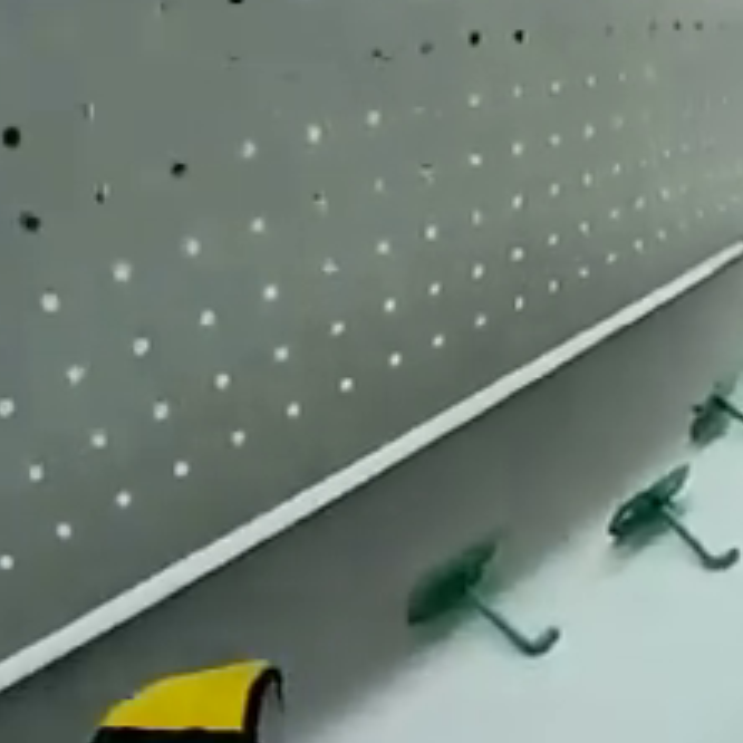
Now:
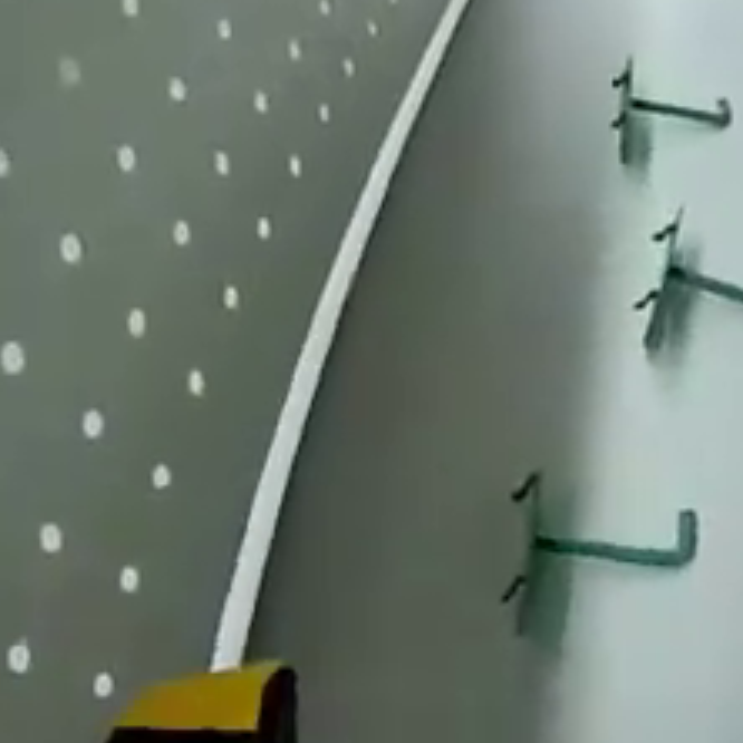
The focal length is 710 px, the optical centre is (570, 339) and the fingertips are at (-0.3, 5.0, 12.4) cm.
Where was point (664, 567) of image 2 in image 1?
[522, 650]
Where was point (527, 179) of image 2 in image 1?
[621, 416]
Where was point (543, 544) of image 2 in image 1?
[466, 592]
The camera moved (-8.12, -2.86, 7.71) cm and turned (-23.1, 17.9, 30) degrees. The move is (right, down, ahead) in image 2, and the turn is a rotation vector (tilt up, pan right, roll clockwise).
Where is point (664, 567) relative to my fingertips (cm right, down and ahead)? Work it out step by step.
Same point in image 1: (522, 650)
Lens distortion: large, but it mostly cancels out here
Corrected for the turn = (522, 650) rotated by (23.1, -17.9, -30) degrees = (396, 401)
Disparity in x = 396 - 664 = -268 px
Pixels from centre = 396 - 570 = -174 px
Depth = (focal length * move right - pixels from centre * move ahead) / disparity = (710 * (-8.12) - (-174) * 7.71) / (-268) = (-5765.2 - (-1341.54)) / (-268) = -4423.66 / (-268) = 16.5 cm
Right of the camera ~ 2.3 cm
Down from the camera ~ 5.5 cm
Offset = (right, down, depth) - fingertips = (2.3, 5.5, 16.5) - (-0.3, 5.0, 12.4) = (2.6, 0.5, 4.1) cm
Is that point where the fingertips would close? no
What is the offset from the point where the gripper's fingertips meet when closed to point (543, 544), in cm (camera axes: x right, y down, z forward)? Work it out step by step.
Same point in image 1: (466, 592)
Lens distortion: small
Corrected for the turn = (466, 592) rotated by (23.1, -17.9, -30) degrees = (318, 389)
Disparity in x = 318 - 543 = -225 px
Pixels from centre = 318 - 570 = -252 px
Depth = (focal length * move right - pixels from centre * move ahead) / disparity = (710 * (-8.12) - (-252) * 7.71) / (-225) = (-5765.2 - (-1942.92)) / (-225) = -3822.28 / (-225) = 17.0 cm
Right of the camera = (x - centre x) * depth / focal length = (543 - 570) * 17.0 / 710 = -0.6 cm
Down from the camera = (y - centre y) * depth / focal length = (544 - 339) * 17.0 / 710 = 4.9 cm
Offset = (right, down, depth) - fingertips = (-0.6, 4.9, 17.0) - (-0.3, 5.0, 12.4) = (-0.3, -0.1, 4.6) cm
Is that point where the fingertips would close? no
